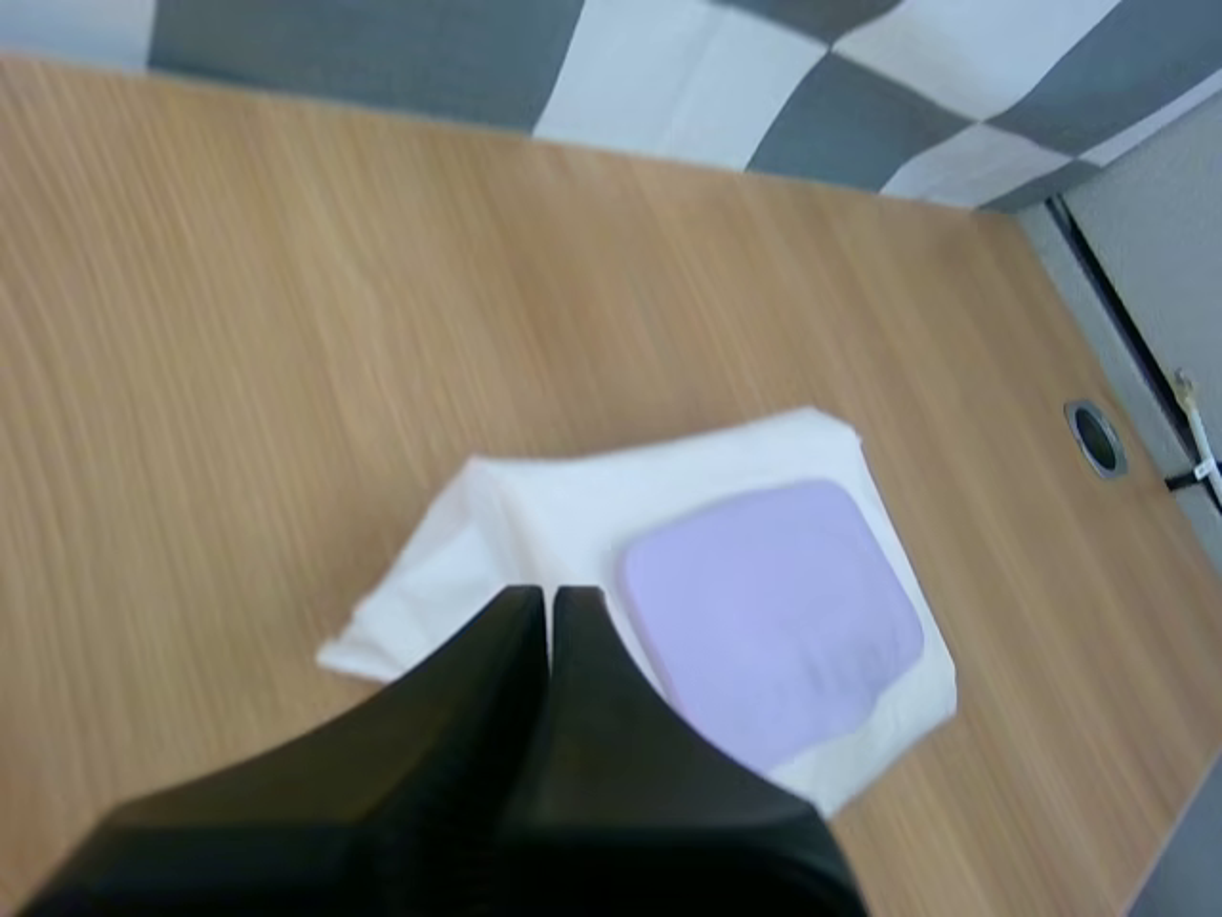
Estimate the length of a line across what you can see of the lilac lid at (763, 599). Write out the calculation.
Actual size ~ 7.2 cm
Edge pixels: (716, 504), (833, 738)
Apparent size = sqrt((833 - 716)**2 + (738 - 504)**2) = 262 px
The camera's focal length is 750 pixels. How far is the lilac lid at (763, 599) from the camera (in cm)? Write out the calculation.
Distance from the camera = focal length * actual size / apparent size = 750 * 7.2 / 262 = 20.6 cm
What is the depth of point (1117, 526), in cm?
54.3
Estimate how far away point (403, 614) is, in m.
0.191
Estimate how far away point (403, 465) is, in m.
0.253
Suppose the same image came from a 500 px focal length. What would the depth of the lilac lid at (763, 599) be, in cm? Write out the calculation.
Distance from the camera = focal length * actual size / apparent size = 500 * 7.2 / 262 = 13.7 cm
